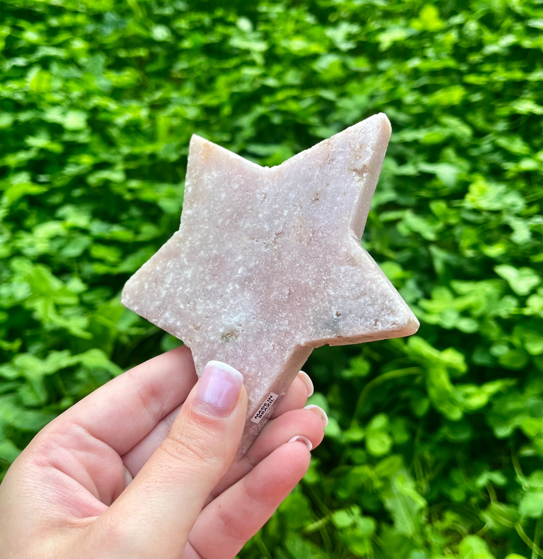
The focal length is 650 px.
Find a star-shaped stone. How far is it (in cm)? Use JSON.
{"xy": [273, 262], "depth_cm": 19.2}
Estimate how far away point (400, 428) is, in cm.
24.4
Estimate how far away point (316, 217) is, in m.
0.19
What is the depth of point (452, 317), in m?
0.24
